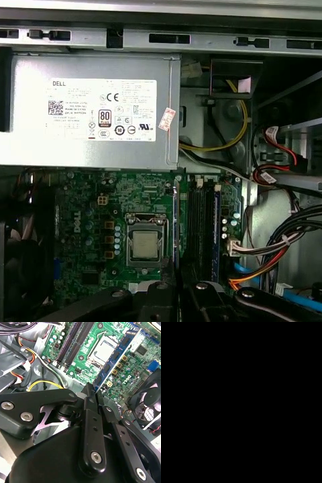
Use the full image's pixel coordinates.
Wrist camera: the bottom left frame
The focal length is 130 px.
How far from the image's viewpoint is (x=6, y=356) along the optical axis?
0.742ft

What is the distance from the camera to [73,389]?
0.971ft

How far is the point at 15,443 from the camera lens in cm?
6.9

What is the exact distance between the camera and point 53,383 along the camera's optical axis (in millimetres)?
307

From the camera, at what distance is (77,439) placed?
0.258ft

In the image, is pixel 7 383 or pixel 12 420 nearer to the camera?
pixel 12 420

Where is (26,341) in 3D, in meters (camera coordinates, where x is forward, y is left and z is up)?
(0.298, 0.122, 0.139)

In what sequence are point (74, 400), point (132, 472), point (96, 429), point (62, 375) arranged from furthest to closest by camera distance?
point (62, 375) > point (74, 400) > point (96, 429) > point (132, 472)

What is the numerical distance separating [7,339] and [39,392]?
205 mm

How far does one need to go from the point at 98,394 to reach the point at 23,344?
24.9 centimetres

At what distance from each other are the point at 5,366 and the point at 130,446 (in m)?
0.203

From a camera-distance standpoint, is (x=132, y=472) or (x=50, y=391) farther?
(x=50, y=391)

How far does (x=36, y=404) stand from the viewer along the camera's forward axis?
3.35 inches

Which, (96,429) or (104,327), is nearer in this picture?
(96,429)

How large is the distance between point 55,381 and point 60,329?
12.6cm

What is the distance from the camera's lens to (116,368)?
30.9 centimetres

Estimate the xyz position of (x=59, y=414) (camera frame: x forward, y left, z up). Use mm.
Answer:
(109, 17, -9)

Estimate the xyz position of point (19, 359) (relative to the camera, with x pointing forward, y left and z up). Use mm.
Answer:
(236, 109, 77)

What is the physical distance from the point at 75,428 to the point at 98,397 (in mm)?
64

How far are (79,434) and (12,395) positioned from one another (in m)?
0.048

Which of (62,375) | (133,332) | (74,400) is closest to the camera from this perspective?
(74,400)

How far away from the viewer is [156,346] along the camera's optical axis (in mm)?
283

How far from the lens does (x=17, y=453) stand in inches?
2.55
